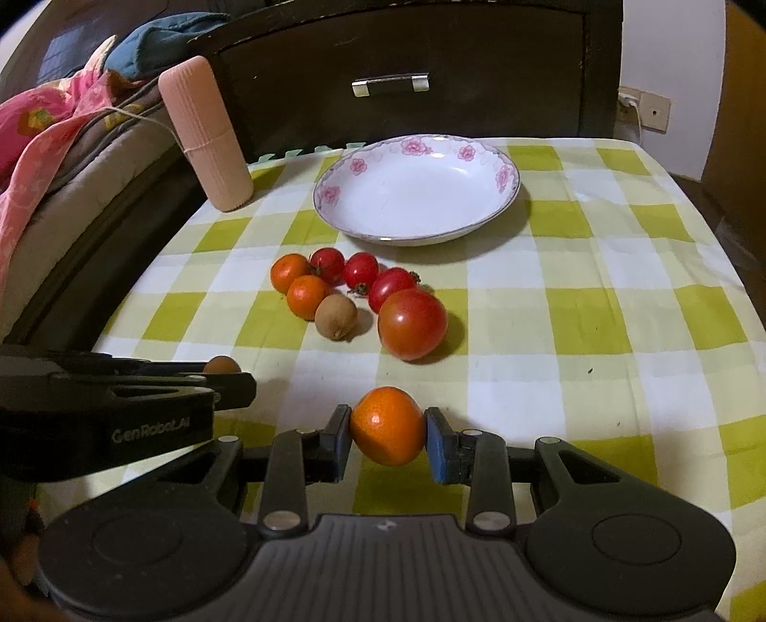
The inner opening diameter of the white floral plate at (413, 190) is 6.8 inches.
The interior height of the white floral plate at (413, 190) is 1.1 inches.
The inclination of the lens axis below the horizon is 49 deg.
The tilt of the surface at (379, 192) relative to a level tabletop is 6 deg.
